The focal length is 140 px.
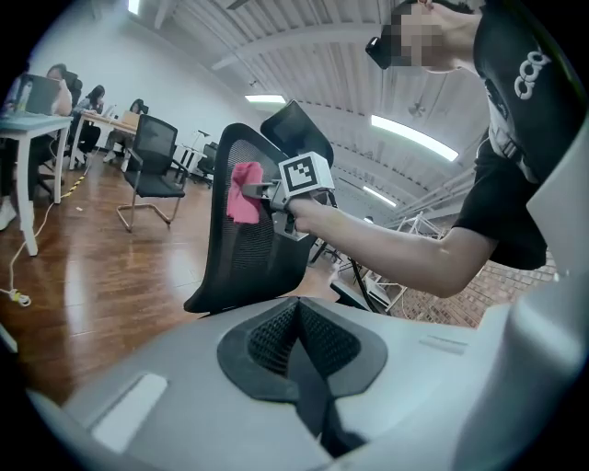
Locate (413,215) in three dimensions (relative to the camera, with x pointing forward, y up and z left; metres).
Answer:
(3.557, 0.520, -3.657)

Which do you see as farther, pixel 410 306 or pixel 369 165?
pixel 369 165

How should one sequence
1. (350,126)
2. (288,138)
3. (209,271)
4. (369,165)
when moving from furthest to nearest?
1. (369,165)
2. (350,126)
3. (288,138)
4. (209,271)

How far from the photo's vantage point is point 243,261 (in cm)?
37.4

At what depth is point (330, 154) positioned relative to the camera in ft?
1.728

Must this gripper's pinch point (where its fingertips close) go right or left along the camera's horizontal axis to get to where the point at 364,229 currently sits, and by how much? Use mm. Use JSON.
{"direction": "right", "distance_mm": 111}

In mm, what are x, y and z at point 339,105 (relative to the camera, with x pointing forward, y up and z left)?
(2050, 2438, -829)

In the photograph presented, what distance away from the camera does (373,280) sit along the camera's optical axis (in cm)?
306.3

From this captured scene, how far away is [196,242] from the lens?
129.2 cm

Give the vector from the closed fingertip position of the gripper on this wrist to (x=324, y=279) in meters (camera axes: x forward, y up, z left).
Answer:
(2.138, -0.734, -0.473)

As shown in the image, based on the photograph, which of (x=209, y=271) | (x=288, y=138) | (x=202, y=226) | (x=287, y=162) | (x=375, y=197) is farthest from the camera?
(x=375, y=197)

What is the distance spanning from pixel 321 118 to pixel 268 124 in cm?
302.5

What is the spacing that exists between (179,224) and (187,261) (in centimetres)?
60.7

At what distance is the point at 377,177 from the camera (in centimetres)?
328.5

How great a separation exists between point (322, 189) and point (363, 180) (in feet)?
15.934

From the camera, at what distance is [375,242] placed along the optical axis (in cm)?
21.8

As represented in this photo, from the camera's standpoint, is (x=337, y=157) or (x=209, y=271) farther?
(x=337, y=157)

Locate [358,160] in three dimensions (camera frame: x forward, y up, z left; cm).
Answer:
(344.5, 201.0, -174.6)

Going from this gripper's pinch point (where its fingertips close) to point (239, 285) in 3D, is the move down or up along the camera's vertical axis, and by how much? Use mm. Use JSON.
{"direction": "down", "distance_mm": 103}

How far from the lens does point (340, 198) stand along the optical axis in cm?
495.1

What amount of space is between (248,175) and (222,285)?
29.0cm

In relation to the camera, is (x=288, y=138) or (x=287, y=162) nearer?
(x=287, y=162)

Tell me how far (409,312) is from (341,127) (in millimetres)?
3868

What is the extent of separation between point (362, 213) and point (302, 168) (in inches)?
197.27

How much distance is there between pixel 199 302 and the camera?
304 millimetres

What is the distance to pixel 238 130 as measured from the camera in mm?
288

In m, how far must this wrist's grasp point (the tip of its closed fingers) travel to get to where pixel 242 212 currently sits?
0.261
